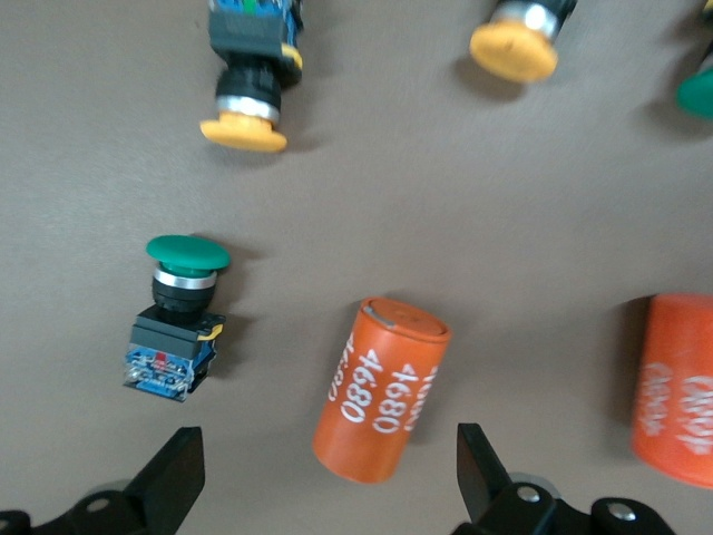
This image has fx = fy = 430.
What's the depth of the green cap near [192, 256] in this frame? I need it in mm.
199 mm
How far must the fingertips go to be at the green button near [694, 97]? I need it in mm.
214 mm
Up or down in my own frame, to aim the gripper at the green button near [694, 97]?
up
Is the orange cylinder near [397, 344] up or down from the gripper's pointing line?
up
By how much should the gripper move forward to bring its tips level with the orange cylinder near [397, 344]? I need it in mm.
28 mm
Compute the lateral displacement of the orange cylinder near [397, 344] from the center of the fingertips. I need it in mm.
right 27 mm
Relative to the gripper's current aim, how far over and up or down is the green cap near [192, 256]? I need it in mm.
left 67 mm, up 66 mm
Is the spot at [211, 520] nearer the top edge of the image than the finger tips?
no
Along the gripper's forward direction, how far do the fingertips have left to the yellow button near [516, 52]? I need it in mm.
27 mm
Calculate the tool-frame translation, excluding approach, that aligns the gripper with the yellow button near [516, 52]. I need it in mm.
right 75 mm, up 151 mm
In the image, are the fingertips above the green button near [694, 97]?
no
